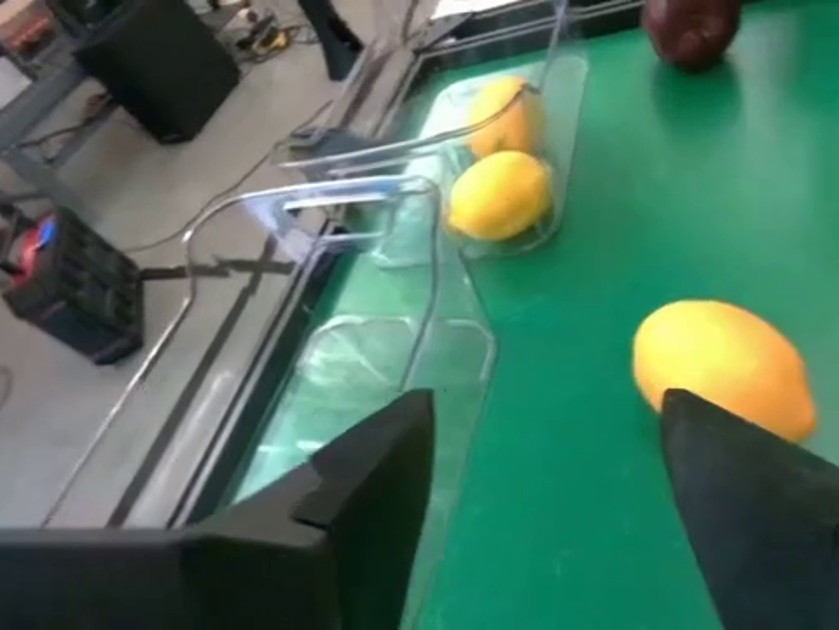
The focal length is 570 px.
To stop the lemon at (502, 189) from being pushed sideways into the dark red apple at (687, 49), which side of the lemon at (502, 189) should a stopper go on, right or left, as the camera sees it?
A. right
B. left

A

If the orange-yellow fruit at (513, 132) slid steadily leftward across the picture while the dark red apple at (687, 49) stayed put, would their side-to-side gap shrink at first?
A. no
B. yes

A

